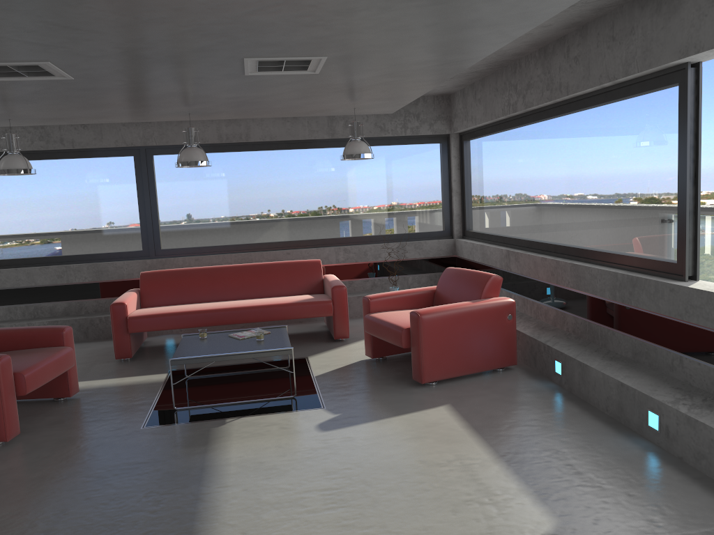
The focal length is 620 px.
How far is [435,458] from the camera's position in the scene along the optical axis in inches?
155

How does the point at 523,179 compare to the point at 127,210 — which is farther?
the point at 127,210

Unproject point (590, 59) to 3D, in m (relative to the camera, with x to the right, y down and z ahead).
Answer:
(1.93, -1.71, 5.09)

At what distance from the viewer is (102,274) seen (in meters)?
8.16

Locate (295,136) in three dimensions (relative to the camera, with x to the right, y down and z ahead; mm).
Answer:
(-827, -1782, 8382)

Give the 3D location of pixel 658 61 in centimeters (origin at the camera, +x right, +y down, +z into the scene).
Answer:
(208, -142, 427)

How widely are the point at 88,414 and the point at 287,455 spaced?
2034 millimetres

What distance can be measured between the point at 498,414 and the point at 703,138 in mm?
16554

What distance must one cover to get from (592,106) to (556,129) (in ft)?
2.53

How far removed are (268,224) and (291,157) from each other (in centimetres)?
98

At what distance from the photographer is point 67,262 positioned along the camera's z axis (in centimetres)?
815

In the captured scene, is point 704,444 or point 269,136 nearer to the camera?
point 704,444

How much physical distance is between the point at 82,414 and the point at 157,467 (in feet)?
4.90

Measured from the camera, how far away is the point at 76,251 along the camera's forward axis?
324 inches

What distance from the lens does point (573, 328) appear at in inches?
224

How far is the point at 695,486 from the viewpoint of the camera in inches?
134

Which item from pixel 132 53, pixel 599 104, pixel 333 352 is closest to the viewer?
pixel 132 53

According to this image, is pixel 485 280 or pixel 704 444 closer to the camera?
pixel 704 444

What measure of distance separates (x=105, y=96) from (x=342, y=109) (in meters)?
2.57

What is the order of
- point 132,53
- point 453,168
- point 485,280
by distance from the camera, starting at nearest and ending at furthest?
point 132,53 < point 485,280 < point 453,168

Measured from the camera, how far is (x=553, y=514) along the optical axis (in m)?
3.20

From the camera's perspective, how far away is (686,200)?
4259 mm

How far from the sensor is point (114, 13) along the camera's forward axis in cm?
302
